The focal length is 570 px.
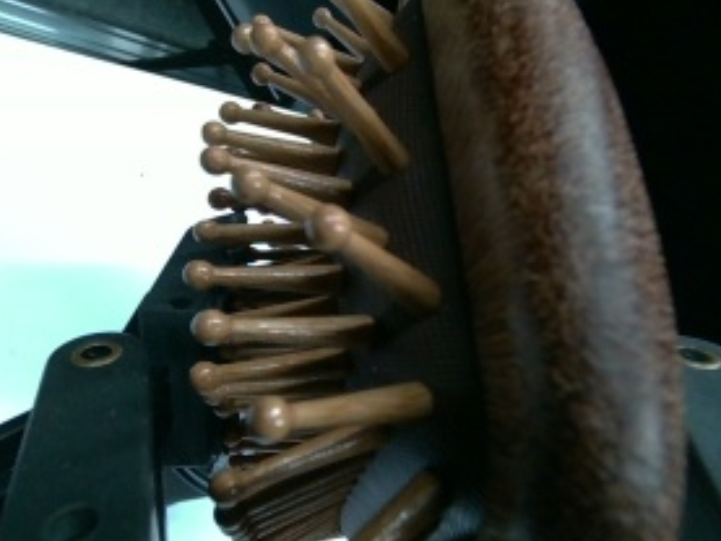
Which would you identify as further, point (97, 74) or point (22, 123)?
point (97, 74)

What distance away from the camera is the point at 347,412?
0.223ft

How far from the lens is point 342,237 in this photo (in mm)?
71

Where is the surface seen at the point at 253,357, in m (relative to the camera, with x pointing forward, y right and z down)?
(0.083, -0.016, 0.013)

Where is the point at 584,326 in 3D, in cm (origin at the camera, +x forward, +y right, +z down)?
(5.2, 2.0, 0.5)

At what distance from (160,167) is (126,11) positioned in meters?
1.102

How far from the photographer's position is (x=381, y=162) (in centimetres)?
8.1

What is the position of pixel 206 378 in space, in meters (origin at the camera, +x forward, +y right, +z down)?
(0.078, -0.022, 0.015)

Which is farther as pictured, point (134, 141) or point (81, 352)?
point (134, 141)

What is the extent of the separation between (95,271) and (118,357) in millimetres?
250

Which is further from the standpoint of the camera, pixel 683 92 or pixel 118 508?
pixel 683 92

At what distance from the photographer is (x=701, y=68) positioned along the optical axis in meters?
1.129

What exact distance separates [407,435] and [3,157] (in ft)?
0.999

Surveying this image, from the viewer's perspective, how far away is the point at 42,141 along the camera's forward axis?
0.323 meters

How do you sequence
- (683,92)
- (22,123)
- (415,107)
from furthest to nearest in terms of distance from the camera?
(683,92), (22,123), (415,107)

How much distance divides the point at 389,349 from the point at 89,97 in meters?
0.357

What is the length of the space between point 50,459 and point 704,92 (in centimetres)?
132.3

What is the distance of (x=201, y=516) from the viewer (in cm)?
29.4

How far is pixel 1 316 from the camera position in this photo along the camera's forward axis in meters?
0.262

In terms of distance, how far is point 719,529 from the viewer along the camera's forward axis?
0.057 m

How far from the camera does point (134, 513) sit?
0.055 meters

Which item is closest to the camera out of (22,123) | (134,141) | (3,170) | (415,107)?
(415,107)

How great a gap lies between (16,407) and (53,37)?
3.805 feet
